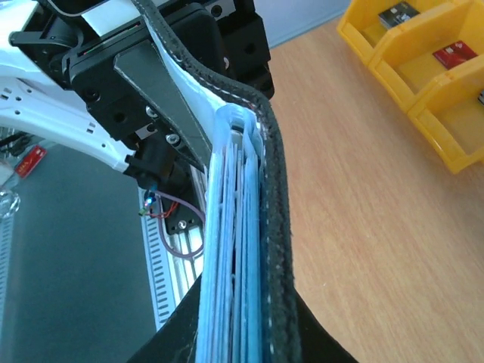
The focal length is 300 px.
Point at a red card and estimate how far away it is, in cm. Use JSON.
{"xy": [456, 53], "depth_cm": 51.9}
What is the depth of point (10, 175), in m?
0.752
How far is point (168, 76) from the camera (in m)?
0.124
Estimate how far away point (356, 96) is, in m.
0.550
